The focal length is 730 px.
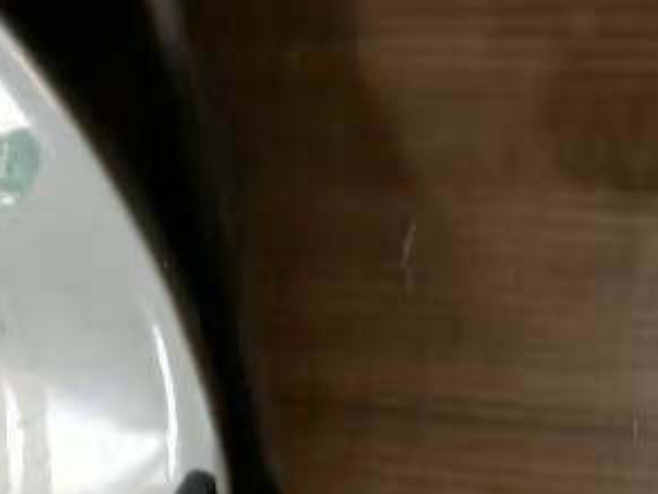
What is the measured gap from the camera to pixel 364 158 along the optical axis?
0.096m

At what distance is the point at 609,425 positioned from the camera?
0.108m

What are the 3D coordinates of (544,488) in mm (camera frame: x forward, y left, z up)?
(114, -32, -36)

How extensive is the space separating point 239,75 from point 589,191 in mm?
46

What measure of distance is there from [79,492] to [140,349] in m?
0.026

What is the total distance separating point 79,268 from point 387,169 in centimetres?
4.5

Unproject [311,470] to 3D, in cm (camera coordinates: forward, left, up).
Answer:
(12.0, 0.3, -3.6)

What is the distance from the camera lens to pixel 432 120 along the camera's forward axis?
0.093 meters

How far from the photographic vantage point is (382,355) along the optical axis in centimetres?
10.8

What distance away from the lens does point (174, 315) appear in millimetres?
102

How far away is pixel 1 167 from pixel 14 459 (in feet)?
0.150

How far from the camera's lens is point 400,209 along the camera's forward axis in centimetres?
9.8

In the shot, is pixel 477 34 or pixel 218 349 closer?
pixel 477 34

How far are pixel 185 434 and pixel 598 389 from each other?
5.8 cm

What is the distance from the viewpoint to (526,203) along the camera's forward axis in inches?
3.77

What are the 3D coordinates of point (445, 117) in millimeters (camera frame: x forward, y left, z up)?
(93, -14, 16)

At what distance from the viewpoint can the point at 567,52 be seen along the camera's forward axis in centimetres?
8.7

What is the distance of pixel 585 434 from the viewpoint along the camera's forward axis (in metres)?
0.109
